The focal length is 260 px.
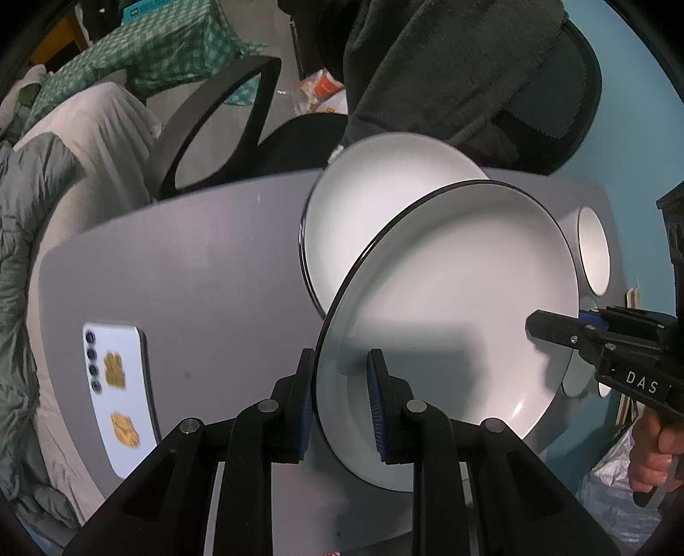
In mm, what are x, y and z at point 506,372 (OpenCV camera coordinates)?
(110, 56, 141)

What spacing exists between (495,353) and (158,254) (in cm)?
25.0

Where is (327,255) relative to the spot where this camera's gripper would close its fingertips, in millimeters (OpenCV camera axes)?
(-8, -54, 31)

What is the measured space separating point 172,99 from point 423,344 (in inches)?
53.81

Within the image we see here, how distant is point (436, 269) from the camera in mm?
125

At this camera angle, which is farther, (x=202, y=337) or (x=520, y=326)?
(x=202, y=337)

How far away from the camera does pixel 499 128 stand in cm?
32.6

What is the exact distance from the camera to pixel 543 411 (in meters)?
0.12

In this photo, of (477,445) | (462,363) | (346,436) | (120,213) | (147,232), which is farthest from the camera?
(120,213)

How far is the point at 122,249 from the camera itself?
0.16 m

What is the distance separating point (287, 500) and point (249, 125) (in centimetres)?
53.2

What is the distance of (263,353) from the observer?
0.18 metres

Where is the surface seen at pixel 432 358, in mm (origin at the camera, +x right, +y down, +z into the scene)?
(50, 38, 132)

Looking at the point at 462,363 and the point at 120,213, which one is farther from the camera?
the point at 120,213

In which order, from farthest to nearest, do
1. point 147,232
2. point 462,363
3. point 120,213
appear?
point 120,213 → point 147,232 → point 462,363

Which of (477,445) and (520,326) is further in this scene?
(520,326)

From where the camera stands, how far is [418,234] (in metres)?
0.12

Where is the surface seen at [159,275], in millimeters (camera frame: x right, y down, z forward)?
(-140, -9, 168)

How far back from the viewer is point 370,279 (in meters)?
0.11

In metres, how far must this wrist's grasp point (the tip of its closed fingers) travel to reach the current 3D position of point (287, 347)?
0.07

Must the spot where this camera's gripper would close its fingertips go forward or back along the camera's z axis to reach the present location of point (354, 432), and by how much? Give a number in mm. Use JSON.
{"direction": "back", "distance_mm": 20}

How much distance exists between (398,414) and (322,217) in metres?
0.12

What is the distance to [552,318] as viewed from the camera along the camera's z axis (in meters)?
0.12

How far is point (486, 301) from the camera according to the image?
13.5 centimetres

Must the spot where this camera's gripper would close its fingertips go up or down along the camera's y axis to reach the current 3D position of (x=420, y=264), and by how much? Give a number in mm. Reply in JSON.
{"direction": "up", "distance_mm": 46}

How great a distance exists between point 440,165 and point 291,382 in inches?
7.31

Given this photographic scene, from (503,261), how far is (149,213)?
259 mm
